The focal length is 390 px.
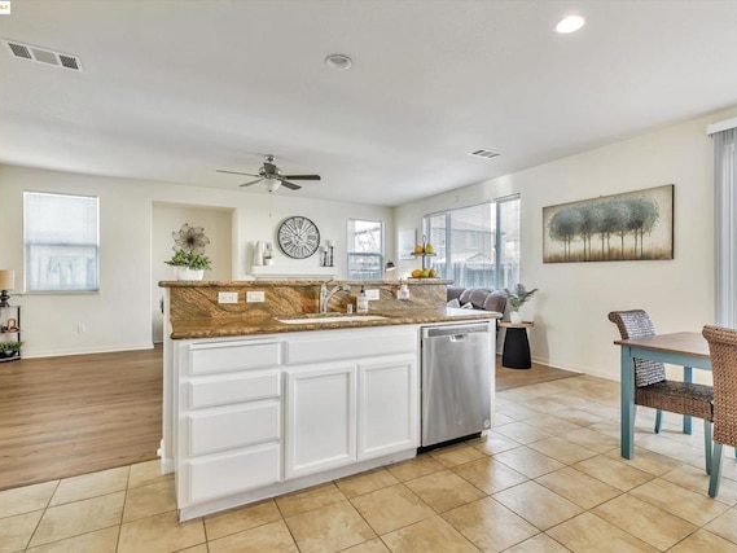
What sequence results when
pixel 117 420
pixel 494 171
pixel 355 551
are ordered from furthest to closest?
pixel 494 171, pixel 117 420, pixel 355 551

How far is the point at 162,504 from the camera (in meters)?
2.07

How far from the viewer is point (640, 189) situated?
160 inches

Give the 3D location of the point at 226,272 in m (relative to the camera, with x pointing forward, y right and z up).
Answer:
(7.76, -2.77, 0.07)

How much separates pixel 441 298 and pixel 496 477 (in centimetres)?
151

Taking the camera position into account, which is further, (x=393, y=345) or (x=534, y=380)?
(x=534, y=380)

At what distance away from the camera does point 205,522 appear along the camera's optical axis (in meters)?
1.91

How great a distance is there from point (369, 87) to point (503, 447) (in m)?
2.87

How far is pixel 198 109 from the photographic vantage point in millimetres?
3560

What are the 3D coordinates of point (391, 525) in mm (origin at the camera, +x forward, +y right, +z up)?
(1869, 113, -1188)

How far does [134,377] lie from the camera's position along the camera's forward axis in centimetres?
465

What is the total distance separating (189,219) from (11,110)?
3871 millimetres

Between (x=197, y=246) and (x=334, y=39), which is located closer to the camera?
(x=334, y=39)

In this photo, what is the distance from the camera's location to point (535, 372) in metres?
4.75

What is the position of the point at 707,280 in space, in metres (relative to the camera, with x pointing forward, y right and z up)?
(3.53, 3.15, -0.04)

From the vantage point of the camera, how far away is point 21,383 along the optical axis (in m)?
4.37

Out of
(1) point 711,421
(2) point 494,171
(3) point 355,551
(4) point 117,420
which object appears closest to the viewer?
(3) point 355,551

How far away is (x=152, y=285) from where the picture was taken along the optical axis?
22.7 feet

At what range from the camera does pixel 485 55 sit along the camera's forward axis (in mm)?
2597

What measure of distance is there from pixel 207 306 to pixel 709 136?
4.52 meters

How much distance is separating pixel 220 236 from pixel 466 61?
622cm

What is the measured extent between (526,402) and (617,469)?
1292 mm

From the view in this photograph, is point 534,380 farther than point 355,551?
Yes
